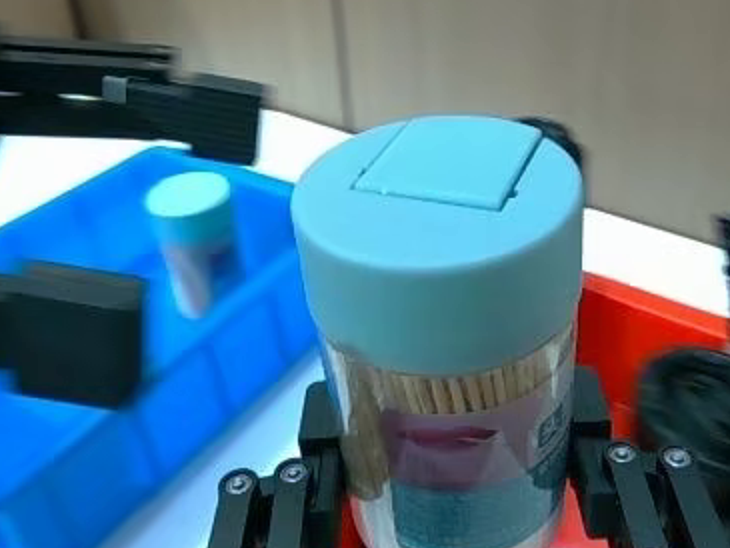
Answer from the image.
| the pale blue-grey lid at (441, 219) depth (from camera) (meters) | 0.113 |
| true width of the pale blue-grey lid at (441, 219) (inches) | 1.6 |
